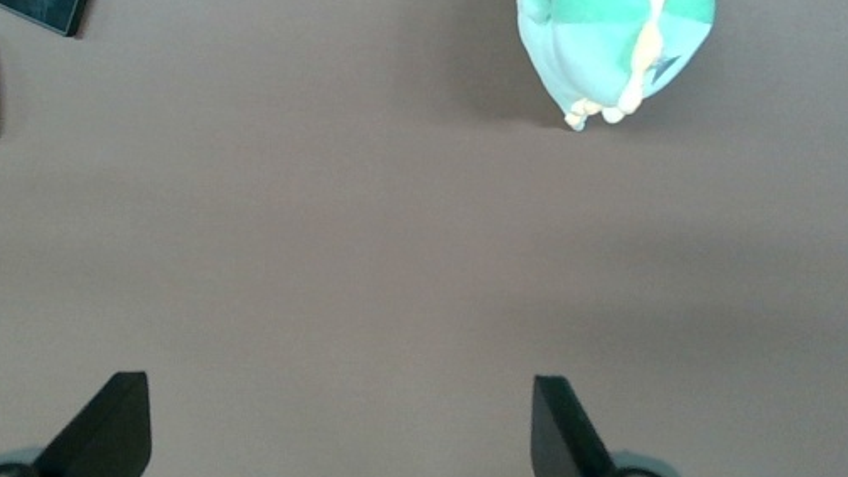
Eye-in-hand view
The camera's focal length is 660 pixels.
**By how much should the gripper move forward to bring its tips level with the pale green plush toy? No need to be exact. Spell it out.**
Twenty-six centimetres

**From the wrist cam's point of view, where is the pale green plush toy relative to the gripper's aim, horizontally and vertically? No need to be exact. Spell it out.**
Right fifteen centimetres, then up eleven centimetres

